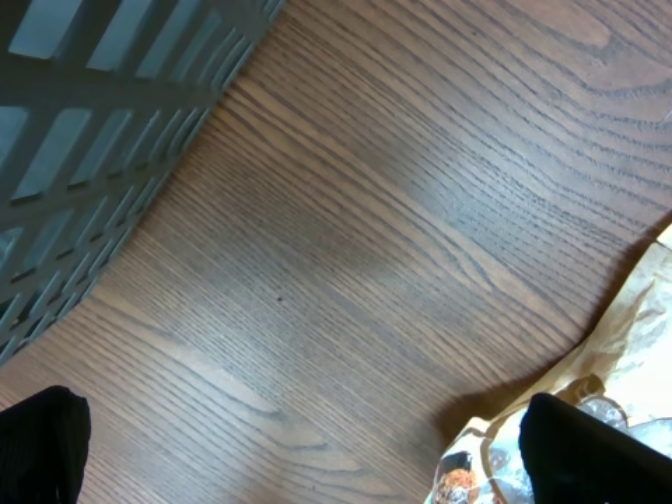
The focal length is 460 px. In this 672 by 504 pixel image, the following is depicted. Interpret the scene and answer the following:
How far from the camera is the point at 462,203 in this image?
262 mm

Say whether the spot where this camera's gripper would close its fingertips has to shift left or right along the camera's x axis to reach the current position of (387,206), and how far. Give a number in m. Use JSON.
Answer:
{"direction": "right", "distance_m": 0.037}

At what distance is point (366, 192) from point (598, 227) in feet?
0.421

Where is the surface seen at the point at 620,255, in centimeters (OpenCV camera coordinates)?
(15.7, 0.2, 26.3)

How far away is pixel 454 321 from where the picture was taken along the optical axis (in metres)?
0.279

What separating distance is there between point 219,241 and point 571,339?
0.715ft

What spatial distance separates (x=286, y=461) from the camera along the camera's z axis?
0.312m

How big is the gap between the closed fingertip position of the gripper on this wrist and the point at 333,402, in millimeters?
213

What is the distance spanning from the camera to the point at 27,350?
308 millimetres

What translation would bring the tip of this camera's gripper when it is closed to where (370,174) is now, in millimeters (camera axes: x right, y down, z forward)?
(27, -78, 167)

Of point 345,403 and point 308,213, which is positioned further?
point 345,403

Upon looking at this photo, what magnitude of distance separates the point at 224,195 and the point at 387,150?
9.9 cm

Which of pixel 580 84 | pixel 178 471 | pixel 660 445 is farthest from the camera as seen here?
pixel 178 471

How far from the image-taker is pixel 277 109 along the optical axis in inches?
10.08

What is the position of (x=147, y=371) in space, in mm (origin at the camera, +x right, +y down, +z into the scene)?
(-130, 83, 304)

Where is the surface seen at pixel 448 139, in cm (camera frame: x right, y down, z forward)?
(6.1, -6.2, 25.4)

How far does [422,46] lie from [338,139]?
6.5 centimetres

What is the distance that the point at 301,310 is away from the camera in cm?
28.4

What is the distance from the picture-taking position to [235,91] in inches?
10.06

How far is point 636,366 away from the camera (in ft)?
0.896

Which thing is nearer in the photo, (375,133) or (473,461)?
(375,133)

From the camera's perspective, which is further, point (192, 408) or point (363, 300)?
point (192, 408)

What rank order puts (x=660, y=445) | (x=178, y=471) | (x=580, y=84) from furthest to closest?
(x=178, y=471) > (x=660, y=445) > (x=580, y=84)

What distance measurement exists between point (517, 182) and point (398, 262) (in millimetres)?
78

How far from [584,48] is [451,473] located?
252mm

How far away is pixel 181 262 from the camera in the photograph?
28.3 cm

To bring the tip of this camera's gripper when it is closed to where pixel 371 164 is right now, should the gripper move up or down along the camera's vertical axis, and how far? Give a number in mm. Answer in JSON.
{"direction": "up", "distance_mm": 83}
